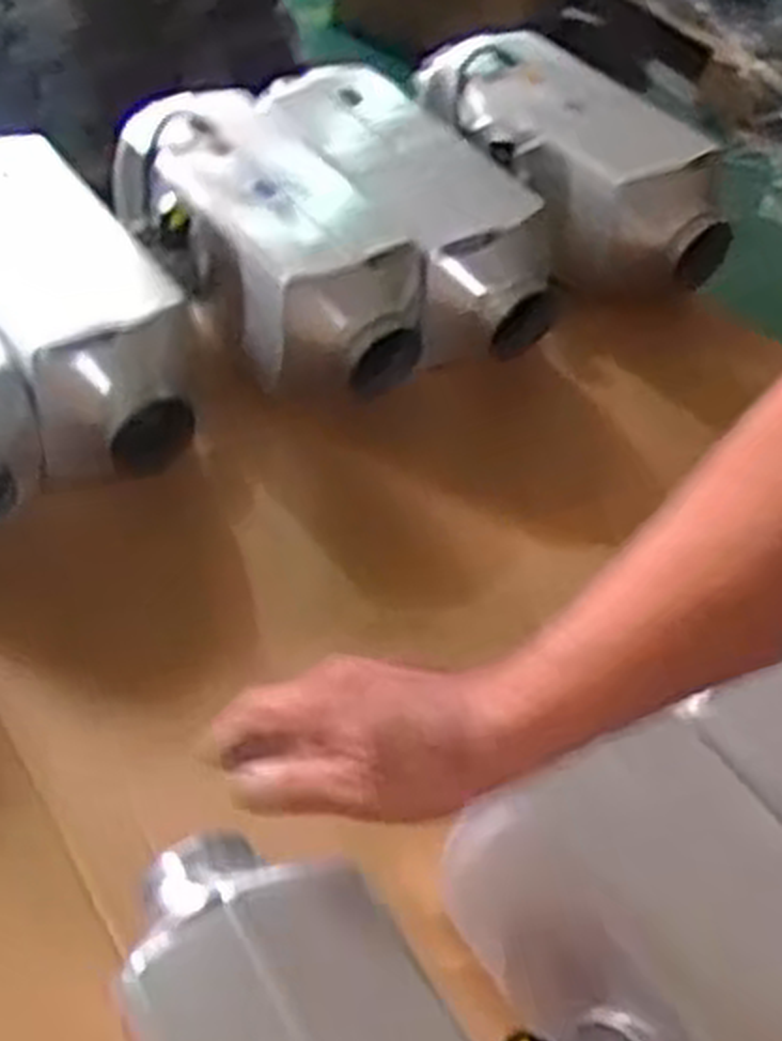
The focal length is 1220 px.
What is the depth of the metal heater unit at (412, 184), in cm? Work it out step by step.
Edge pixels: (342, 63), (525, 350)
True size ≈ 32.1 cm
Apparent size = √((525 - 342)² + (350 - 63)²) = 340 px
Distance from the camera = focal length · true size / apparent size = 1220 · 32.1 / 340 = 115.2 cm
